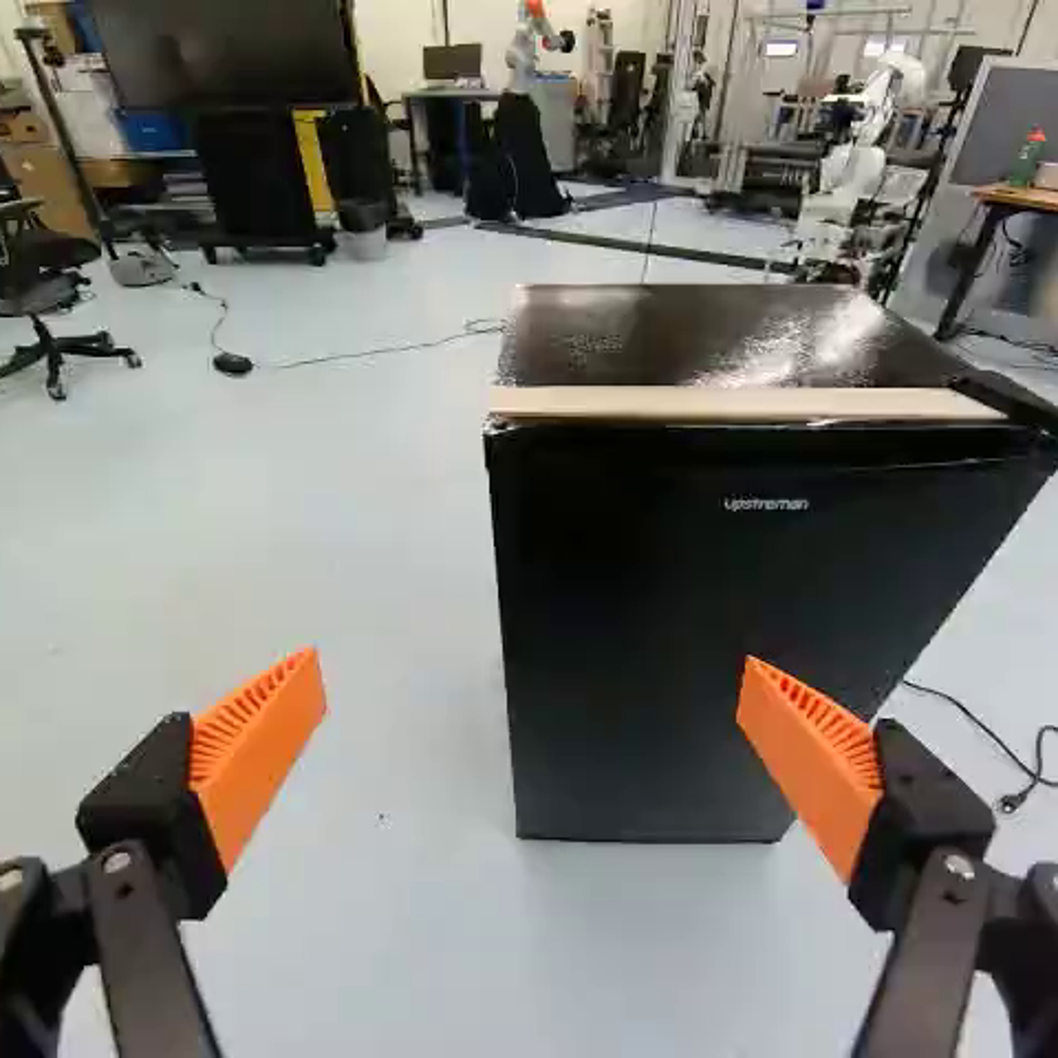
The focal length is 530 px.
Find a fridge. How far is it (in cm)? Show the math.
Position in the image: (713, 618)
Endpoints: (497, 564), (986, 564)
Apparent size = 986 - 497 = 489 px
True size ≈ 46.2 cm
Depth = focal length × true size / apparent size = 530 × 46.2 / 489 = 50.1 cm
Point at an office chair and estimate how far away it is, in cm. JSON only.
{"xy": [42, 298], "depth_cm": 195.7}
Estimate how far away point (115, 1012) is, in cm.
7.7
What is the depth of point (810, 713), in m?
0.147
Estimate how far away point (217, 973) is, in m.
0.756
